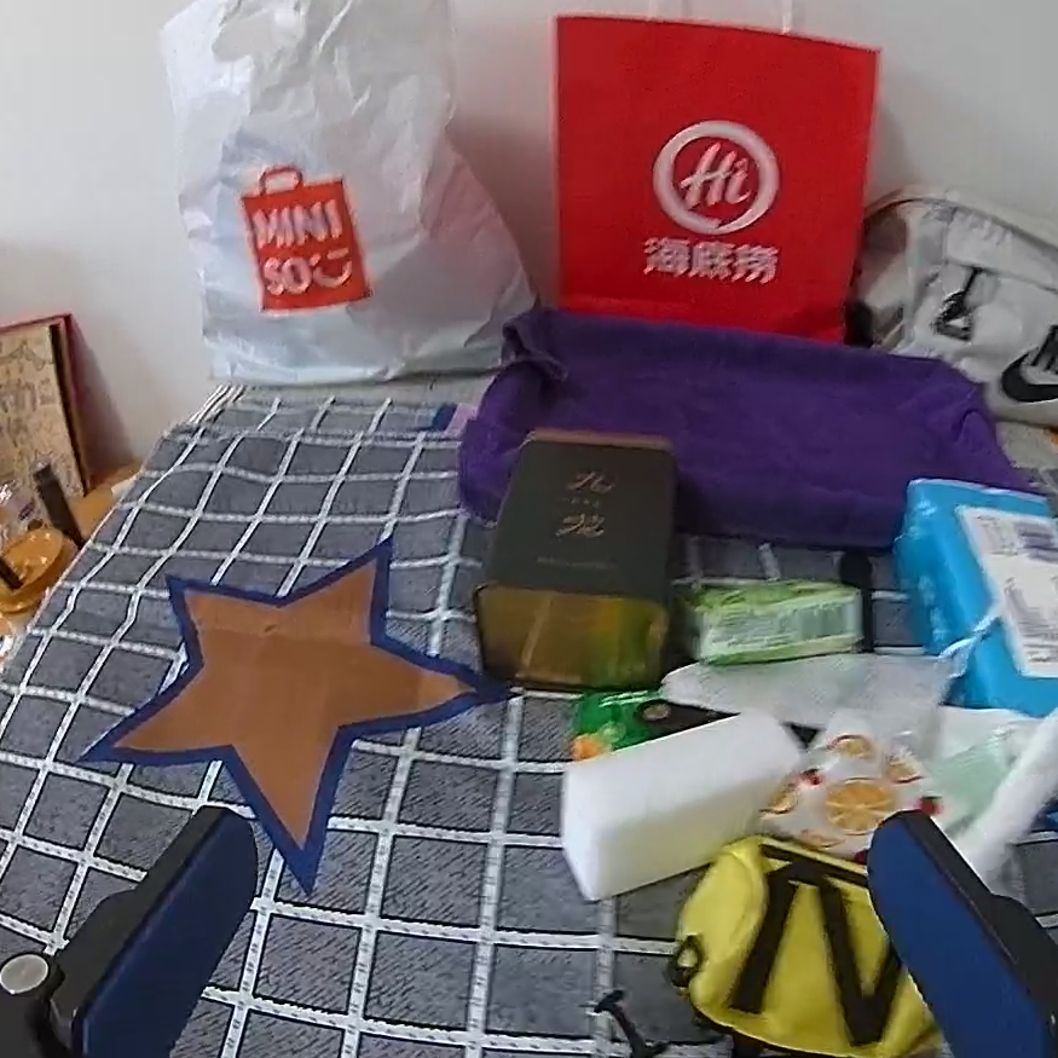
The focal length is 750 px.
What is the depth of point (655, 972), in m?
0.24
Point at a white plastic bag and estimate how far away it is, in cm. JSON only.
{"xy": [348, 247], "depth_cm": 42.6}
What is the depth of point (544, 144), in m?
0.54
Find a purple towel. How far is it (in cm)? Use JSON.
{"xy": [799, 443], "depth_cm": 47.4}
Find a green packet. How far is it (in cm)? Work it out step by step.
Position in the image: (732, 623)
Edge pixels: (771, 580), (771, 660)
Size in pixels = 660 − 580 = 80 px
Real size ≈ 3.5 cm
Distance from the camera = focal length × real size / size in pixels = 750 × 3.5 / 80 = 32.8 cm
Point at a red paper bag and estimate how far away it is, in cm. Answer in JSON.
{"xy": [711, 154], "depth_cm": 44.2}
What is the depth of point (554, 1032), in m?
0.22
